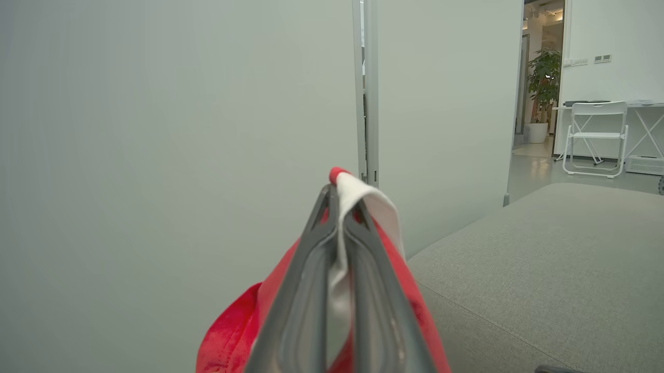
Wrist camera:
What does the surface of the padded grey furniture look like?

It has a plain, finely woven fabric texture.

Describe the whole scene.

A dark gripper holds a red and white piece of fabric in the foreground, in front of pale grey-green panels. A grey upholstered surface extends to the right. Beyond it are a white folding chair, a table and a potted plant near an opening.

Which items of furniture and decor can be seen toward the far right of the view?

White folding chair, table, potted plant

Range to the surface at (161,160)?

53.2cm.

